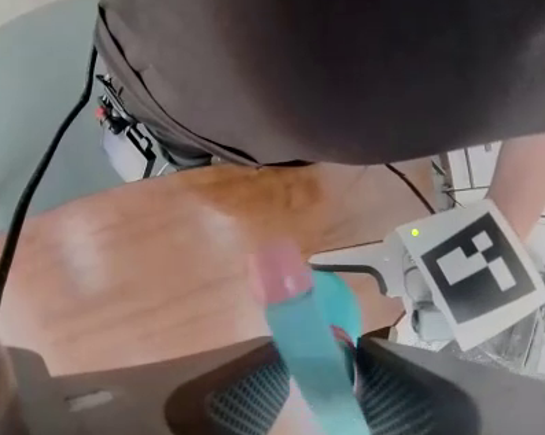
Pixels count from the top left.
> What is the distance between the camera and pixel [452, 320], in millimeters? Use a full sentence.
The distance from the camera to pixel [452, 320] is 84 mm.
> In terms of distance to the camera, which is greater: pixel [486, 281] or pixel [430, 266]? Use a full sentence.
Out of pixel [486, 281] and pixel [430, 266], the one further from the camera is pixel [430, 266].
> Taking pixel [181, 212] as the reference, how far behind it is pixel [354, 196] in depth, in millimeters? Use a full sentence.
Relative to pixel [181, 212], pixel [354, 196] is further back by 87 mm.
